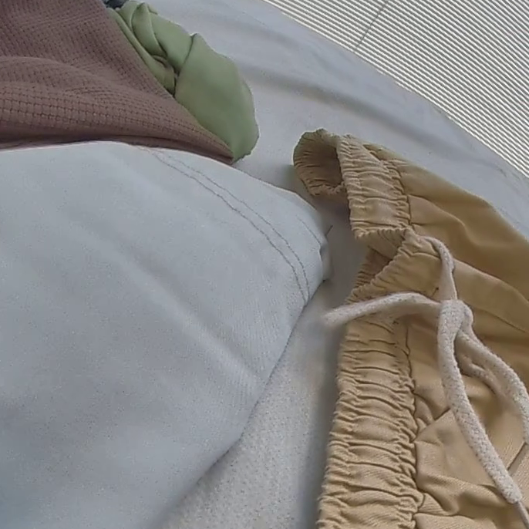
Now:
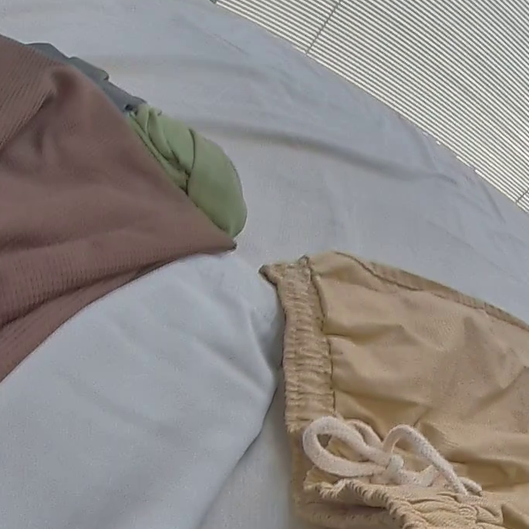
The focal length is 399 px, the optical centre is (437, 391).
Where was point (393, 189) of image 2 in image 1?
[433, 174]
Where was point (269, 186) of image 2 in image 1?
[288, 135]
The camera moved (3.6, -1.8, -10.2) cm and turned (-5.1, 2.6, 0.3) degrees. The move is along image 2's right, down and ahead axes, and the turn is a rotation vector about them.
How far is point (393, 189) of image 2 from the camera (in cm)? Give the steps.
Same point in image 1: (433, 174)
Lens distortion: too large to triangulate
Depth: about 52.7 cm
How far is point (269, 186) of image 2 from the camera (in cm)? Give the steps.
Same point in image 1: (288, 135)
Lens distortion: too large to triangulate
Depth: about 33.3 cm
